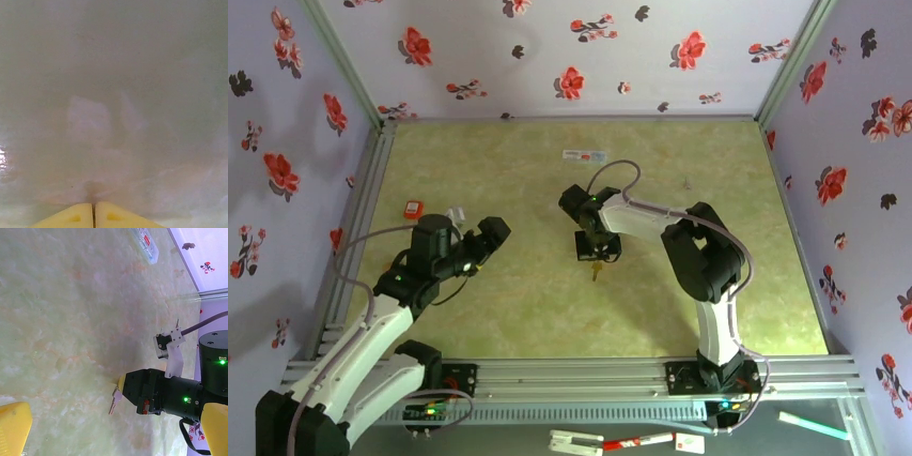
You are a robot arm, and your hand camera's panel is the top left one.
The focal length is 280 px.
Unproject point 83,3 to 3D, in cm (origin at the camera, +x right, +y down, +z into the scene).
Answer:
(-0.8, -2.9, 7.0)

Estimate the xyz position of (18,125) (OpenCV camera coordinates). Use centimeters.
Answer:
(-2.9, 0.3, 8.0)

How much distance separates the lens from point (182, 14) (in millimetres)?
74

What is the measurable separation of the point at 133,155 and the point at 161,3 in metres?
0.04

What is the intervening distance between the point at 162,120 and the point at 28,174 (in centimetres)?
4.6

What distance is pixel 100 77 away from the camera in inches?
3.07

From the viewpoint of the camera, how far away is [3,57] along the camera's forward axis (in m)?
0.07

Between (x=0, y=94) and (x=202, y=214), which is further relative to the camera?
(x=202, y=214)

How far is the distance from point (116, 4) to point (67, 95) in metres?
0.03

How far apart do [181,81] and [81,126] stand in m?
0.03

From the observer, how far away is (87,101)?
0.08 m

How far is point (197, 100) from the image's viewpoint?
0.276 ft

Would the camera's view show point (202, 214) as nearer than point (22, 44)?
No

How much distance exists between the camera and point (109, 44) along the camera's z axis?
0.07 m

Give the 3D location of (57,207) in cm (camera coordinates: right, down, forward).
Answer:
(-1.9, 3.2, 9.3)

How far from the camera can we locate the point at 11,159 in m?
0.08

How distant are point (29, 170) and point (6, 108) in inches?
0.86

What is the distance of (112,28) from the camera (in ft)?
0.24

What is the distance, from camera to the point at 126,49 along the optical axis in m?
0.08

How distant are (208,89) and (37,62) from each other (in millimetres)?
50
